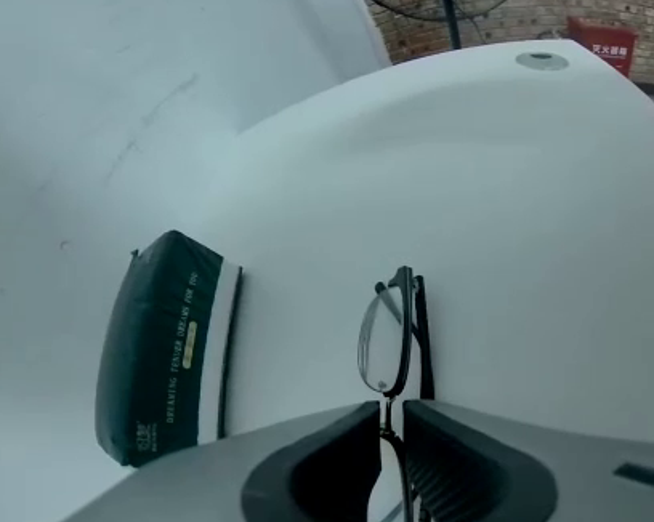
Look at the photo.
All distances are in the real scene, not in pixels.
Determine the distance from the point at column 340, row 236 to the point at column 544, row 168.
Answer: 6.7in
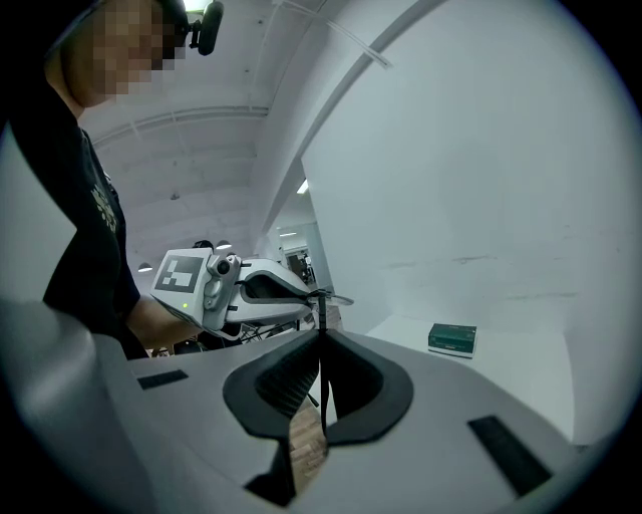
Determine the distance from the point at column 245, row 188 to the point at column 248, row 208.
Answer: 44.4in
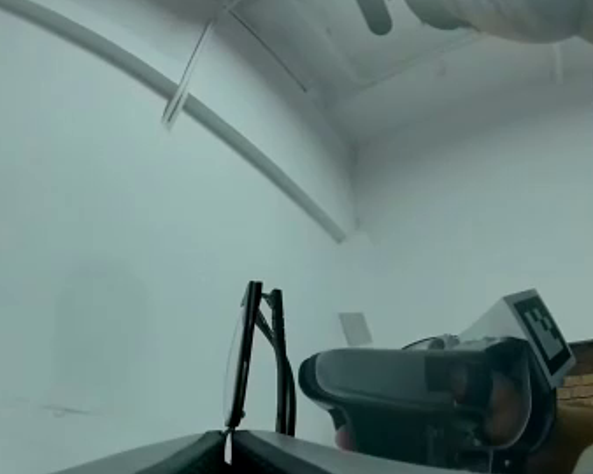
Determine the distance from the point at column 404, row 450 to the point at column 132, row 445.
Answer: 26.2in
